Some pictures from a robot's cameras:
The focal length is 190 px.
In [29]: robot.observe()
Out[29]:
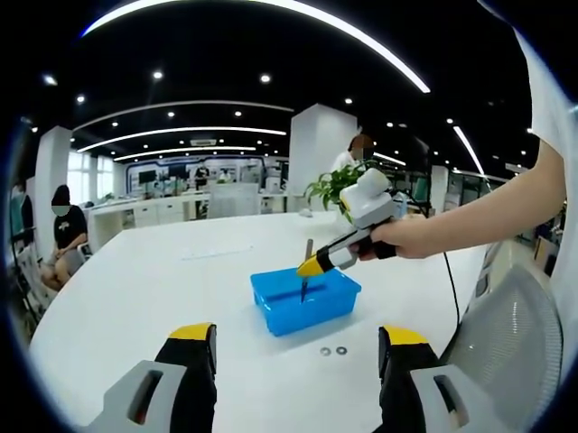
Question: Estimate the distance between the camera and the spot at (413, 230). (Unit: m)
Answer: 0.23 meters

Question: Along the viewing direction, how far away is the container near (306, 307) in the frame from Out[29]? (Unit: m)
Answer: 0.26 meters

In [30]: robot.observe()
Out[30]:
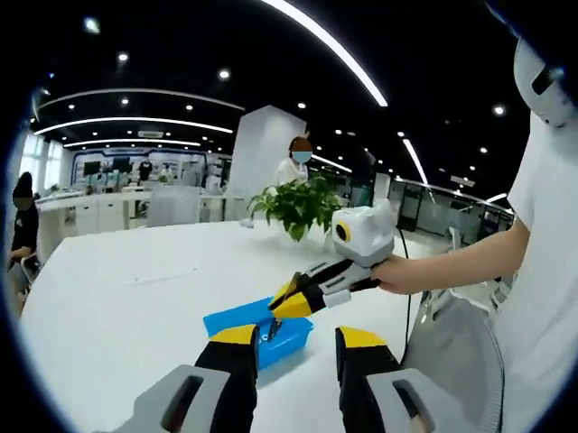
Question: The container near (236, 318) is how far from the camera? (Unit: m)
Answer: 0.33 meters

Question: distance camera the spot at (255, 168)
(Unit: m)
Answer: 3.04 meters

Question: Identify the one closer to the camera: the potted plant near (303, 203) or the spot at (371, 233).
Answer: the spot at (371, 233)

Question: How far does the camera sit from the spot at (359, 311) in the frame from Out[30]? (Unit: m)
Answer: 0.46 meters

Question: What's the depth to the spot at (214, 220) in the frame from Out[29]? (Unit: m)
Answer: 1.04 meters

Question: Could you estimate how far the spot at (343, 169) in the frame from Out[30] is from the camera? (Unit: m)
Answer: 4.58 meters

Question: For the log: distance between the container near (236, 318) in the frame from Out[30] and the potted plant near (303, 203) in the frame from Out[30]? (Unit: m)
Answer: 0.51 meters

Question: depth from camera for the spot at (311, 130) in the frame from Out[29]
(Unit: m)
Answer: 3.04 meters

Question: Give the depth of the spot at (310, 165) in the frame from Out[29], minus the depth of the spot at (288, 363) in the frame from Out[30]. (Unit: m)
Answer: 2.88 meters

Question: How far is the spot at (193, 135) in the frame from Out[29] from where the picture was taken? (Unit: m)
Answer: 4.01 meters

